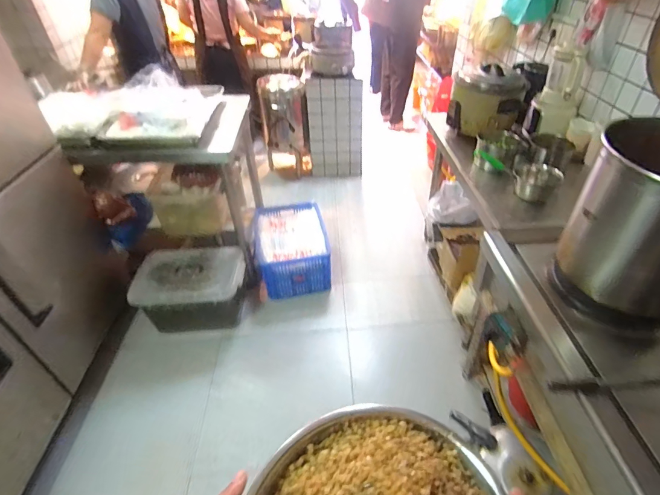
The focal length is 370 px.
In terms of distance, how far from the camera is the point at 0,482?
117.8 centimetres

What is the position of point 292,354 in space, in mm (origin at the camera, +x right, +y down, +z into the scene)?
(-157, 479, 1713)

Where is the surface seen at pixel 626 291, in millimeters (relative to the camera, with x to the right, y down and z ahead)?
(713, 107, 822)

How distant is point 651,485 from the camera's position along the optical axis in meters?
0.60

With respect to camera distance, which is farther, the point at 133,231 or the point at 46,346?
the point at 133,231

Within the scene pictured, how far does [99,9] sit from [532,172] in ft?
7.14

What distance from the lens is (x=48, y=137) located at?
146.2 cm

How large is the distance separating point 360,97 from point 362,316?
58.02 inches

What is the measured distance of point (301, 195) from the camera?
2.64m

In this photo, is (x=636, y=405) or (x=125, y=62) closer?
(x=636, y=405)

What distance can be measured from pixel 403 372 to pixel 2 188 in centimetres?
156.4

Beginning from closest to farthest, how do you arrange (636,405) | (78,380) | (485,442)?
(636,405) < (485,442) < (78,380)

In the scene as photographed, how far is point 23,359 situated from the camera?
4.203ft

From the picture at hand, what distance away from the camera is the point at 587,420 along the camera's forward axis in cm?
71.5

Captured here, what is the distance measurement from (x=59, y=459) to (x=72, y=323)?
18.64 inches

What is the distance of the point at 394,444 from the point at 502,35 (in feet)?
7.42

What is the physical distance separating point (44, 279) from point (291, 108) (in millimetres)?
1701

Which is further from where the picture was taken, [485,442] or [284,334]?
[284,334]

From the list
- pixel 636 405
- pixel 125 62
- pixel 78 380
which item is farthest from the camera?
pixel 125 62

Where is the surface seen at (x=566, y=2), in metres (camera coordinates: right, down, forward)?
(1.008, -1.046, 1.489)

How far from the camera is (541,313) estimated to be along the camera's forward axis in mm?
927

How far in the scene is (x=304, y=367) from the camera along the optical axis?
1674 millimetres

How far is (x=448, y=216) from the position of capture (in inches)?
76.53
